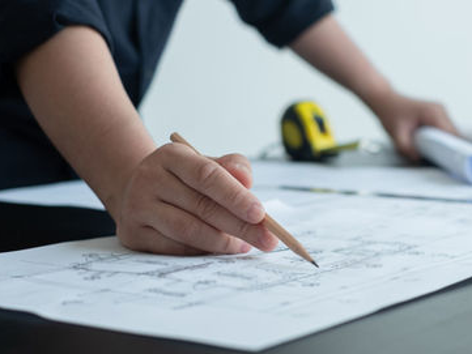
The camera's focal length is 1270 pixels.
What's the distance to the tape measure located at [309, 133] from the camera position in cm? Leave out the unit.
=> 167
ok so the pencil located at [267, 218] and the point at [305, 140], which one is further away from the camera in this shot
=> point at [305, 140]
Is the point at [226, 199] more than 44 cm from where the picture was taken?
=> Yes
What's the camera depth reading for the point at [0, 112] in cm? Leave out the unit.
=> 139
